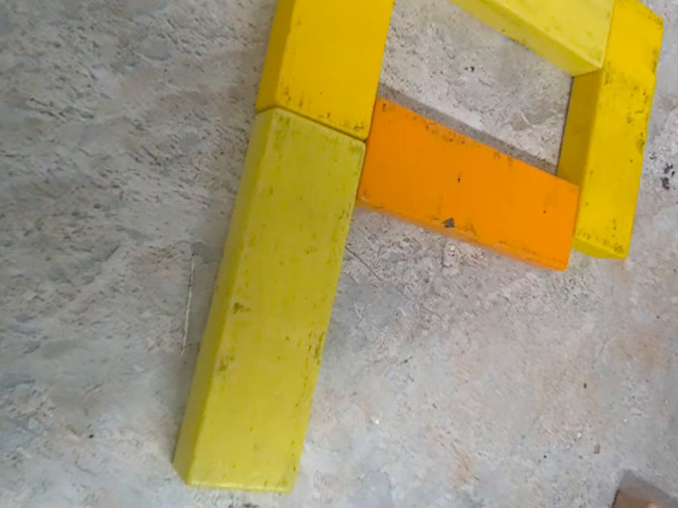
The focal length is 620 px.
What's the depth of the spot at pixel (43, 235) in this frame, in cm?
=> About 14.0 centimeters
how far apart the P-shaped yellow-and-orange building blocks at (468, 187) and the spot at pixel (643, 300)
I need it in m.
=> About 0.109 meters
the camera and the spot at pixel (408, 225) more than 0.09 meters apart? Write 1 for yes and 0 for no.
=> 1
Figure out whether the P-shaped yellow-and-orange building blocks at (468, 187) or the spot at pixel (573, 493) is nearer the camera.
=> The P-shaped yellow-and-orange building blocks at (468, 187)
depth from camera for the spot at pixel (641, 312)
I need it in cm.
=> About 24.3 centimeters
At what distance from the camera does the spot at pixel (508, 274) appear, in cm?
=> About 20.9 centimeters
